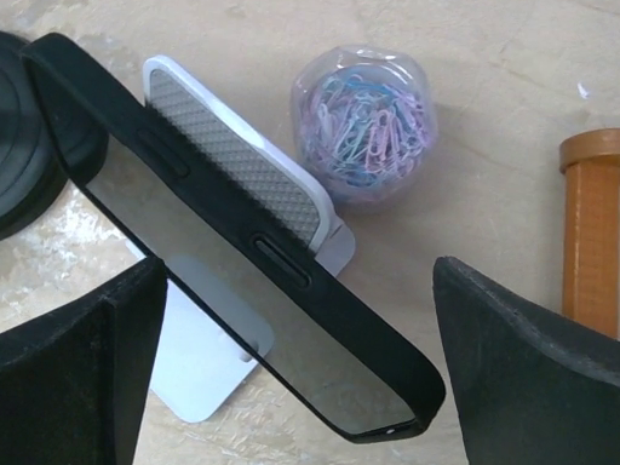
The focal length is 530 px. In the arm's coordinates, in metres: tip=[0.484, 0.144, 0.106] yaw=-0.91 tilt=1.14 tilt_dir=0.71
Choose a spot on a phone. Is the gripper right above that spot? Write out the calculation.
Phone: at (242, 265)
Going straight down, the gripper lands at: (299, 266)
Error right in the image ≈ -0.013 m
Error up in the image ≈ -0.002 m
Image right, in the arm's axes = (cos(yaw), sin(yaw)) = (cos(-0.91), sin(-0.91)) = (0.614, -0.790)
Image up, in the arm's axes = (-sin(yaw), cos(yaw)) = (0.790, 0.614)
Move = error right × image right + error up × image up = -0.013 × (0.614, -0.790) + (-0.002) × (0.790, 0.614) = (-0.010, 0.009) m
Goal = tip + move = (0.484, 0.144) + (-0.010, 0.009) = (0.474, 0.153) m
Distance to move = √((-0.010)² + 0.009²) = 0.013 m
Lined up (within 0.02 m)? 0.013 < 0.02, so yes
